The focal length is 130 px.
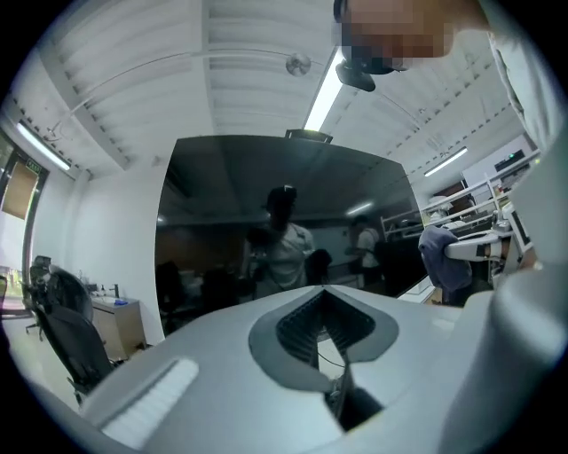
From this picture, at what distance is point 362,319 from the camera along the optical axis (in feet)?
0.19

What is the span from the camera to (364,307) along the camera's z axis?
2.47 inches

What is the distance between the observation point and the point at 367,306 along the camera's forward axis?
62 millimetres

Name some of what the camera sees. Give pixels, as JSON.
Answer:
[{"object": "dark TV", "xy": [262, 202]}]
